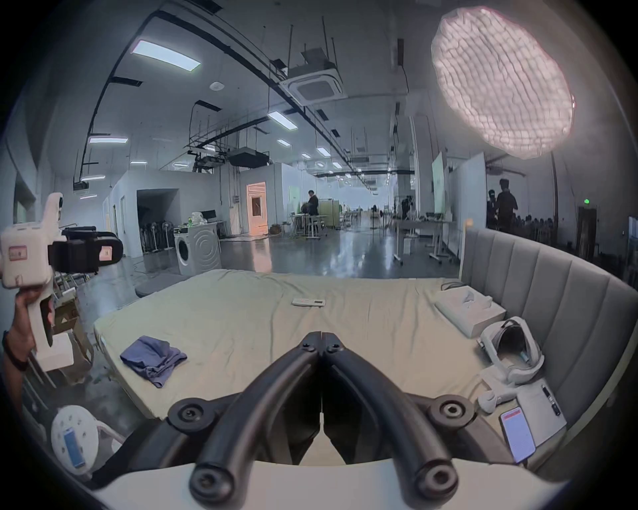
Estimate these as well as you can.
Operator: If I drew a straight line from pixel (360, 282) to pixel (380, 261), how long would it be, in m?
Robot: 2.38 meters
Operator: If I drew a straight line from pixel (378, 177) to pixel (306, 185), how long would it be, in m?
Robot: 2.96 meters
Operator: If I drew a straight line from pixel (223, 337) to pixel (407, 252), how long would it be, in m?
Robot: 3.87 meters
Operator: For this image, determine the depth of pixel (407, 252). Use m.
Robot: 3.74 meters
Operator: How much distance separates the camera from pixel (223, 337), in m?
Robot: 0.62 meters
Operator: How far is pixel (306, 185) from where the picture was taken, in m?
Robot: 7.53 meters
